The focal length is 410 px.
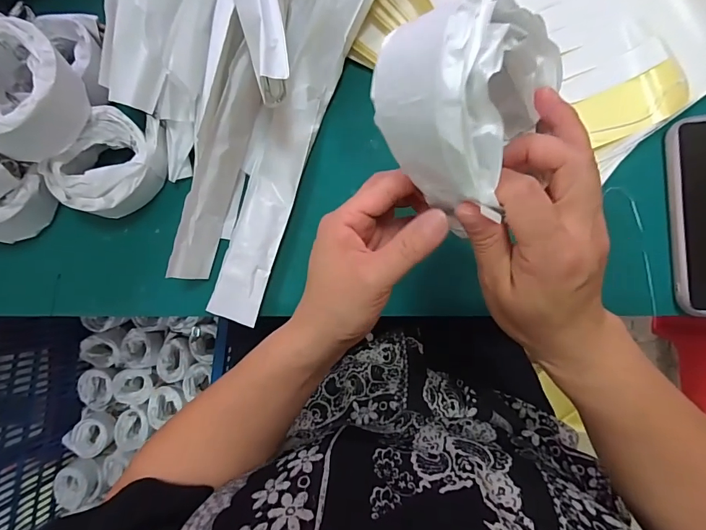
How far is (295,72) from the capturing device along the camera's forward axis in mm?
372

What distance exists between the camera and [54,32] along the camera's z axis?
14.45 inches

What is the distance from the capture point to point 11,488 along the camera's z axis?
87.0cm

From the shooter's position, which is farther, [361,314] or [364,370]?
[364,370]

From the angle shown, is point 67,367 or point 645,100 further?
point 67,367

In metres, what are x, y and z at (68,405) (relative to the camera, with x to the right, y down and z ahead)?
(-0.730, 0.360, 1.008)

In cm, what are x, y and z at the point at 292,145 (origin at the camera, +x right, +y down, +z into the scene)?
(-5.7, -11.0, 37.6)

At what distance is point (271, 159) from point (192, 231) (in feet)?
0.320

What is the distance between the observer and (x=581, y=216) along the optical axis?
209 millimetres

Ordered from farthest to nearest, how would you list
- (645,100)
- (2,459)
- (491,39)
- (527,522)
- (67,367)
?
1. (67,367)
2. (2,459)
3. (645,100)
4. (527,522)
5. (491,39)

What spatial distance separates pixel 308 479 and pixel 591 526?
0.152 meters

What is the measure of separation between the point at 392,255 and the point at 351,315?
0.042 meters

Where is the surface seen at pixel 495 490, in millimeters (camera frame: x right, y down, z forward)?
(79, 127, 238)

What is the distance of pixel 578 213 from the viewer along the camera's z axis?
0.209 metres

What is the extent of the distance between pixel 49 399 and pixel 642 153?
4.090 ft

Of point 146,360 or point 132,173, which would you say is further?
point 146,360

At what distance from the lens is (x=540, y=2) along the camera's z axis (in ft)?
1.324

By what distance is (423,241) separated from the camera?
227 mm

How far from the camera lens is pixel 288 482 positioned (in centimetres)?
24.8

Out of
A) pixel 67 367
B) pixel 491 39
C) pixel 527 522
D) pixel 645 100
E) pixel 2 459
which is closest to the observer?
pixel 491 39

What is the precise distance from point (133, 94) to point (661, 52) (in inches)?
17.97

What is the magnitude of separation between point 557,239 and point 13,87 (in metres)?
0.467

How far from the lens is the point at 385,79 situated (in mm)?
209
